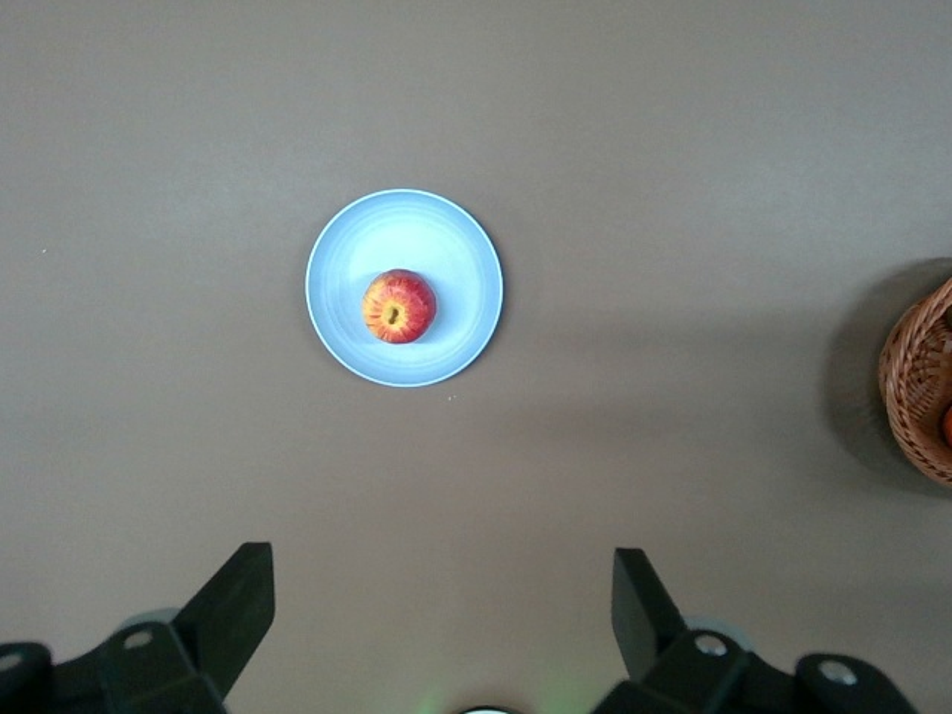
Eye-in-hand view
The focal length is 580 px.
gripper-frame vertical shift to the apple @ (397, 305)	up by 0.08 m
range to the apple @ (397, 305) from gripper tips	0.41 m
